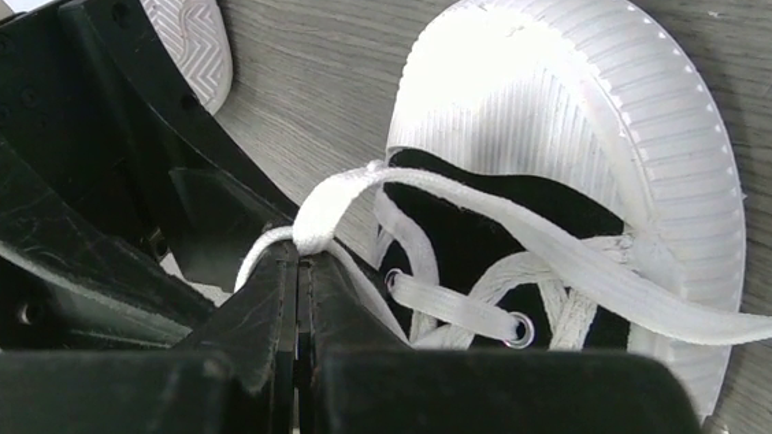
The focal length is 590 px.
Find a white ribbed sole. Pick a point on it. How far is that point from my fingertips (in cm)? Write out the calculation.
Where the fingertips would meet: at (299, 254), depth ≈ 14.9 cm
White ribbed sole: at (556, 89), depth ≈ 13.2 cm
Ahead = object depth − fingertip depth = 13.2 − 14.9 = -1.7 cm
Right of the fingertips ≈ 5.8 cm
Down from the fingertips ≈ -3.9 cm
Total distance = √(ahead² + right² + down²) = √((-1.7)² + 5.8² + (-3.9)²) = 7.2 cm
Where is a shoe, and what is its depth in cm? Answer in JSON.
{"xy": [560, 204], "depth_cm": 13.4}
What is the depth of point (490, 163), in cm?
14.8
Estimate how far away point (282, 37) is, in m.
0.298
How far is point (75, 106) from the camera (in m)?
0.166
